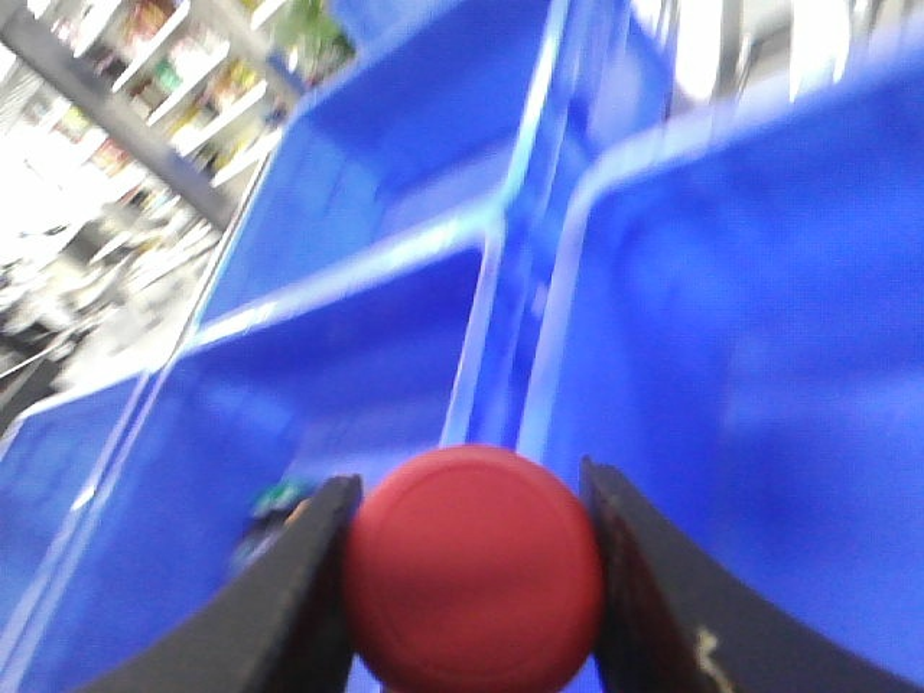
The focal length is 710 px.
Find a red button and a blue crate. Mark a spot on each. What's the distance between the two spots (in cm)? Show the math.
Red button: pixel (472, 581), depth ≈ 9.8 cm
Blue crate: pixel (485, 101), depth ≈ 74.2 cm
Difference across the image ≈ 27.5 cm
Depth difference = 74.2 - 9.8 = 64.4 cm
Distance = sqrt(difference across the image^2 + depth difference^2) = sqrt(27.5^2 + 64.4^2) = 70.0 cm
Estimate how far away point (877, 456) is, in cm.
36.0
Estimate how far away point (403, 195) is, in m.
0.890
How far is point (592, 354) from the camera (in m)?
0.340
